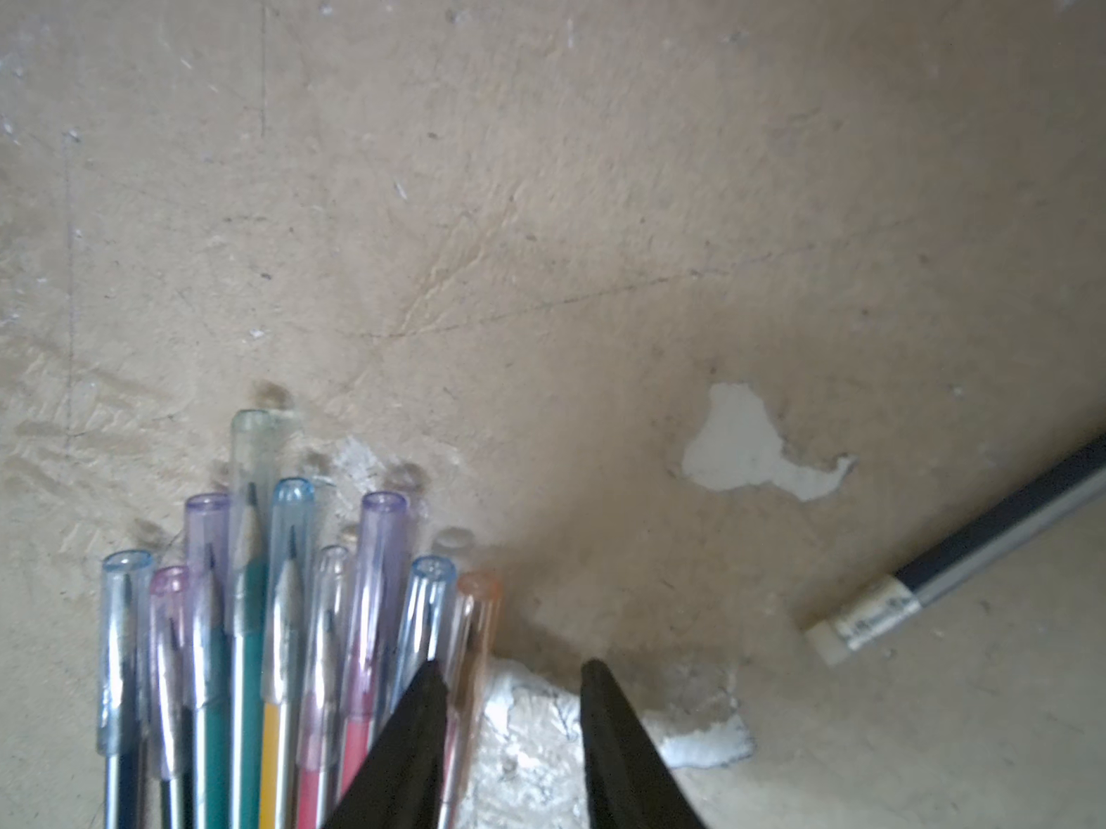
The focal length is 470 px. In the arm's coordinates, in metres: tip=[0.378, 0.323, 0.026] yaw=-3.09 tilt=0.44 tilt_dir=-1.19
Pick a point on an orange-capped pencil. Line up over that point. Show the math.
Orange-capped pencil: pixel (475, 607)
Where the gripper would land: (520, 658)
Error right in the picture ~ -0.010 m
Error up in the picture ~ 0.012 m
Picture right, in the arm's axes = (cos(yaw), sin(yaw)) = (cos(-3.09), sin(-3.09)) = (-0.999, -0.052)
Picture up, in the arm's axes = (-sin(yaw), cos(yaw)) = (0.052, -0.999)
Move = error right * picture right + error up * picture up = -0.010 * (-0.999, -0.052) + 0.012 * (0.052, -0.999) = (0.011, -0.011) m
New position = tip + move = (0.378, 0.323) + (0.011, -0.011) = (0.389, 0.312) m
Distance to move = sqrt(0.011**2 + (-0.011)**2) = 0.016 m
Lined up already (within 0.02 m)? 0.016 < 0.02, so yes
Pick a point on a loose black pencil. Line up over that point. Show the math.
Loose black pencil: pixel (1035, 503)
Where the gripper would land: (520, 658)
Error right in the picture ~ 0.094 m
Error up in the picture ~ 0.038 m
Picture right, in the arm's axes = (cos(yaw), sin(yaw)) = (cos(-3.09), sin(-3.09)) = (-0.999, -0.052)
Picture up, in the arm's axes = (-sin(yaw), cos(yaw)) = (0.052, -0.999)
Move = error right * picture right + error up * picture up = 0.094 * (-0.999, -0.052) + 0.038 * (0.052, -0.999) = (-0.092, -0.043) m
New position = tip + move = (0.378, 0.323) + (-0.092, -0.043) = (0.286, 0.280) m
Distance to move = sqrt((-0.092)**2 + (-0.043)**2) = 0.102 m
Lined up already (within 0.02 m)? 0.102 >= 0.02, so no
